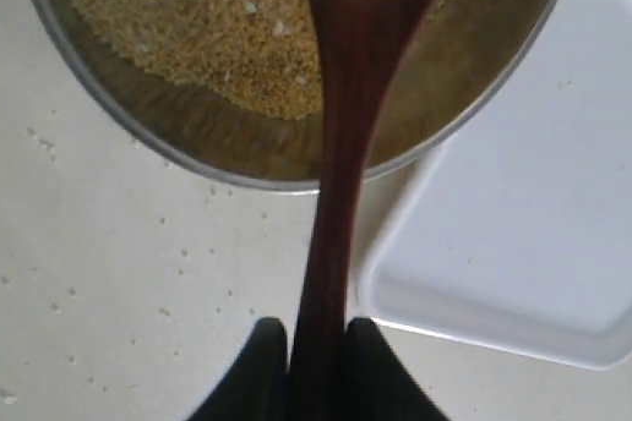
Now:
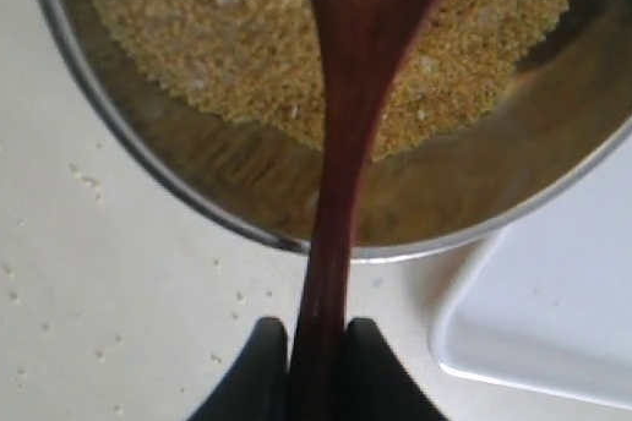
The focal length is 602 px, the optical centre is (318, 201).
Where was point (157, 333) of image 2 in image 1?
[109, 287]
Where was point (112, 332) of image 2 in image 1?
[67, 286]
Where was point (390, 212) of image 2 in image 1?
[310, 158]
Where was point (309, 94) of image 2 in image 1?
[239, 61]
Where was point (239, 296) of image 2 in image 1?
[184, 253]
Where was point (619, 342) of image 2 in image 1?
[526, 296]
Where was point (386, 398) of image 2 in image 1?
on the gripper
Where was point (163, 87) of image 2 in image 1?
[114, 49]
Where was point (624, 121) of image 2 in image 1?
[495, 82]
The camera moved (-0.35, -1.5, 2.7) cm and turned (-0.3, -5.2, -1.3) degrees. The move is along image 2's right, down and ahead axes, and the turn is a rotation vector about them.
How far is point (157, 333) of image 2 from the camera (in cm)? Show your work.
Match in image 1: (109, 287)
Lens distortion: small
Corrected for the turn = (109, 287) rotated by (0.3, 5.2, 1.3) degrees = (167, 278)
Parallax in y = 278 - 333 = -55 px
Pixels from centre = 278 - 201 = 77 px
Depth = (focal length × move down - pixels from centre × move ahead) / parallax = (602 × (-1.5) - 77 × 2.7) / (-55) = (-903 - 207.9) / (-55) = -1110.9 / (-55) = 20.2 cm
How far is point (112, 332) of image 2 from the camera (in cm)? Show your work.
Match in image 1: (67, 286)
Lens distortion: small
Corrected for the turn = (67, 286) rotated by (0.3, 5.2, 1.3) degrees = (127, 275)
Parallax in y = 275 - 332 = -57 px
Pixels from centre = 275 - 201 = 74 px
Depth = (focal length × move down - pixels from centre × move ahead) / parallax = (602 × (-1.5) - 74 × 2.7) / (-57) = (-903 - 199.8) / (-57) = -1102.8 / (-57) = 19.3 cm
